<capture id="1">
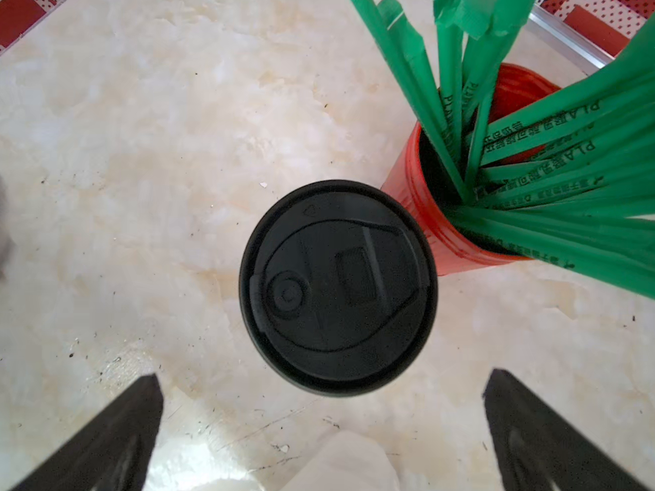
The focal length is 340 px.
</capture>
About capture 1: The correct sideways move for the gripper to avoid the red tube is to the left.
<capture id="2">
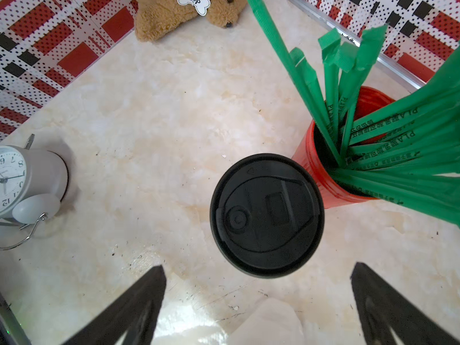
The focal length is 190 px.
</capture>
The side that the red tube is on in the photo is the right.
